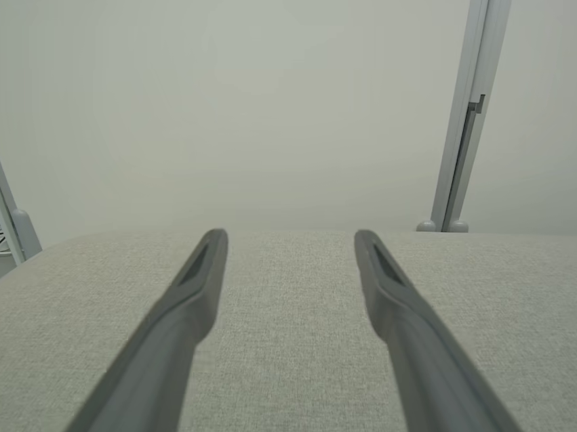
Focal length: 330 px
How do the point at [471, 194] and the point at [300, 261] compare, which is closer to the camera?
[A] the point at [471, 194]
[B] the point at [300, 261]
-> B
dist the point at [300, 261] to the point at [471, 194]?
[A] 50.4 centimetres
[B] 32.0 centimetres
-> A
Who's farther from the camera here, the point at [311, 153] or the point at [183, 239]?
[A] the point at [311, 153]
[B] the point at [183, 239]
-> A
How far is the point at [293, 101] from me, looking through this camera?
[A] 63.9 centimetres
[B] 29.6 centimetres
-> A
